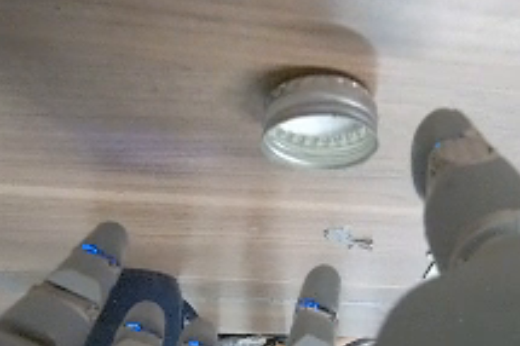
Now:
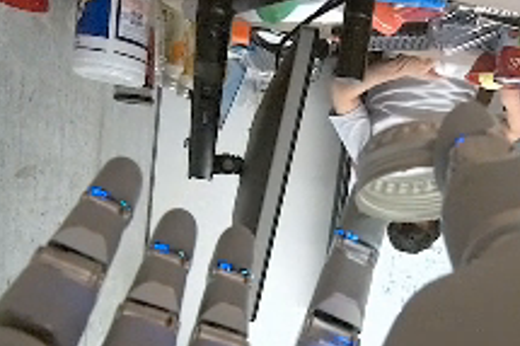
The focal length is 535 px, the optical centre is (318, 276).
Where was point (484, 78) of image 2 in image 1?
hidden
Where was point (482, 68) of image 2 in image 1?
hidden
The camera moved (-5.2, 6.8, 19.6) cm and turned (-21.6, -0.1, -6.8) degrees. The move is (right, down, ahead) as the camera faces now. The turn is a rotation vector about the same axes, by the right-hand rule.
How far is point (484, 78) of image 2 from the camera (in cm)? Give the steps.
Same point in image 1: hidden, so can't triangulate
Estimated depth ≈ 117.2 cm
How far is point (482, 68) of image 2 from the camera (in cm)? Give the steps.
Same point in image 1: hidden, so can't triangulate
Estimated depth ≈ 114.3 cm
